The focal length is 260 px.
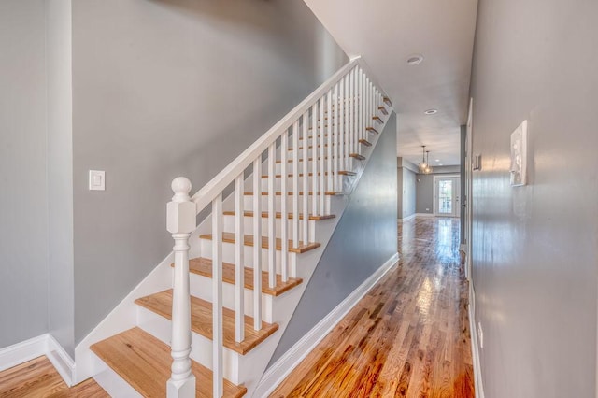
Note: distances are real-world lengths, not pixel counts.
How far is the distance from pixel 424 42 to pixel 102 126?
260cm

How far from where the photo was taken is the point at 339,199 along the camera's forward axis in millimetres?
2211

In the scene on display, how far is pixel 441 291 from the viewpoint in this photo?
301cm

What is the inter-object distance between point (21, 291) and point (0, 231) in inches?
16.2

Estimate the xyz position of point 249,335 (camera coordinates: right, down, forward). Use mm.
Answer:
(-261, 716, 1362)

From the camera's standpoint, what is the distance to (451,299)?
278 cm

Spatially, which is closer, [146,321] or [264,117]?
[146,321]

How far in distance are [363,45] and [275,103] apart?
41.1 inches

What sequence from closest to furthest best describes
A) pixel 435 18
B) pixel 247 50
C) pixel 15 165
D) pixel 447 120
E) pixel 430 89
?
pixel 15 165 < pixel 435 18 < pixel 247 50 < pixel 430 89 < pixel 447 120

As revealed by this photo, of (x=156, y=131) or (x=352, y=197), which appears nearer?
(x=156, y=131)

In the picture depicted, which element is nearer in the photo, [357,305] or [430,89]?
[357,305]

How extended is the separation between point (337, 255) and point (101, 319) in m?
1.71

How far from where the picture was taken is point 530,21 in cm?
56

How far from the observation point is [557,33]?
40cm

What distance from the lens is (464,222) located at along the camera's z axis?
16.2 feet

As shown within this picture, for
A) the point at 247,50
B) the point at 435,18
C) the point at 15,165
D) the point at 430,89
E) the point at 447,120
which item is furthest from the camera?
the point at 447,120

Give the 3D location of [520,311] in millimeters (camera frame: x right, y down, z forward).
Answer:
(531, 269, 623)

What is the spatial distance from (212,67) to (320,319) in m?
2.25

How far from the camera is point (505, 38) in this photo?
83 centimetres

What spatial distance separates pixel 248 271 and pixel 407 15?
7.34 feet

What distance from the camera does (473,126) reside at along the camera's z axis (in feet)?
8.07

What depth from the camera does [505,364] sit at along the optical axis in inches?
30.5

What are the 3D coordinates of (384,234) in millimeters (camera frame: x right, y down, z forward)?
(1191, 501, 3629)
